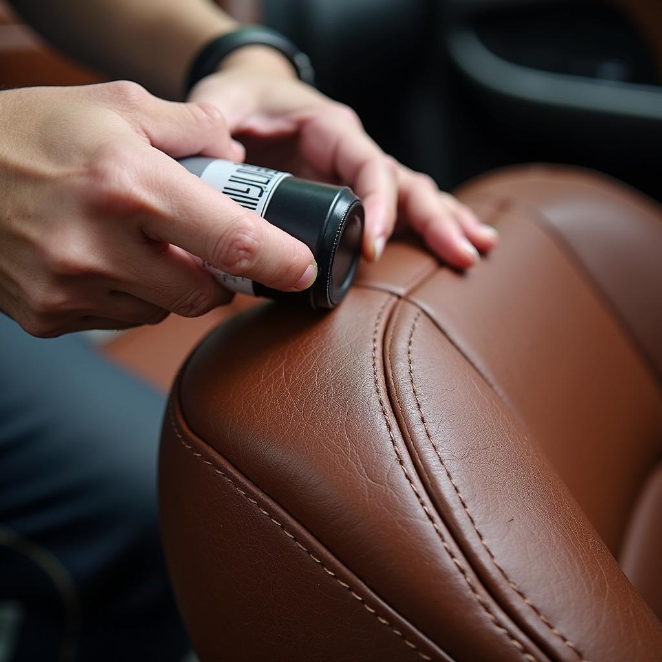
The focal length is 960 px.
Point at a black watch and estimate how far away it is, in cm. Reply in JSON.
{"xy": [243, 39], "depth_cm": 55.9}
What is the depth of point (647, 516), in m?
0.494
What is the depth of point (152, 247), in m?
0.386
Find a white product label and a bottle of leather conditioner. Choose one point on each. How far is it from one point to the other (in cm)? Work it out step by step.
White product label: at (244, 194), depth: about 39.4 cm
Bottle of leather conditioner: at (298, 220), depth: about 39.0 cm
Gap across the image: about 2.5 cm
Depth gap = 39.4 - 39.0 = 0.4 cm
Total distance = sqrt(gap across the image^2 + depth gap^2) = sqrt(2.5^2 + 0.4^2) = 2.5 cm
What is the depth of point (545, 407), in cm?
44.0
